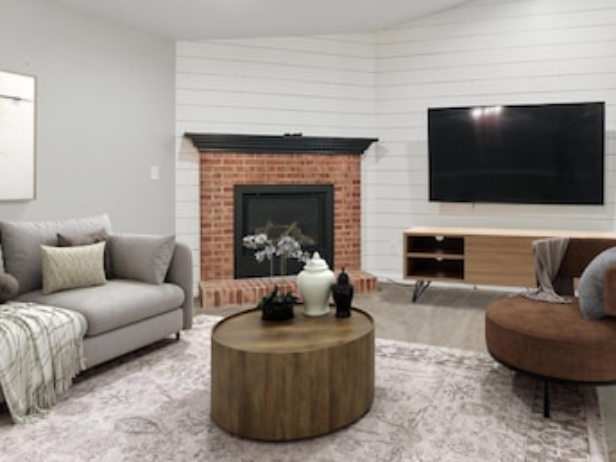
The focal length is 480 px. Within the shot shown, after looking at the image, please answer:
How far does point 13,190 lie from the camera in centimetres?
378

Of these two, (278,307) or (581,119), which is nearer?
(278,307)

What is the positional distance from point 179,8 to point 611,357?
3925 mm

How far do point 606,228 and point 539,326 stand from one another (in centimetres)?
239

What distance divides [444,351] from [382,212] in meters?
2.15

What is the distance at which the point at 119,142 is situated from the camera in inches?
175

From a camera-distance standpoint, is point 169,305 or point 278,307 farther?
point 169,305

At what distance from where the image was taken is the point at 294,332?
8.06 ft

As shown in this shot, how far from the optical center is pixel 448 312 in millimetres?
3966

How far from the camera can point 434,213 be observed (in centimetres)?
475

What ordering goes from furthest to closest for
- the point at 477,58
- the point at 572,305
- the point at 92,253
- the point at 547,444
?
the point at 477,58 > the point at 92,253 > the point at 572,305 > the point at 547,444

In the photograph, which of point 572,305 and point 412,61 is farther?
point 412,61

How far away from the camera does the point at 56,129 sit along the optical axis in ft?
13.1

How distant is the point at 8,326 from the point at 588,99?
444 centimetres

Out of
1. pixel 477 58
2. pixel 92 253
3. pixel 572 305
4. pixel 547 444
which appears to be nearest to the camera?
pixel 547 444

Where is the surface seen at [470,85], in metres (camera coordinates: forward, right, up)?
(4.46, 1.61, 1.44)

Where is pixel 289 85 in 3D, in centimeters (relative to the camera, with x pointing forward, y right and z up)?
(493, -17, 151)

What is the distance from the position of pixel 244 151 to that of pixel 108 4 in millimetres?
1647

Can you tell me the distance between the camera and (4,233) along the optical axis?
3389mm

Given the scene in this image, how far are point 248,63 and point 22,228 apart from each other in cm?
248

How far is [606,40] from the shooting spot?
382 centimetres

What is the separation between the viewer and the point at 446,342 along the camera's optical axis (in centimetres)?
326

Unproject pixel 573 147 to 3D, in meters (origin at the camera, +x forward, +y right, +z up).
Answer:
(3.89, 2.35, 0.72)
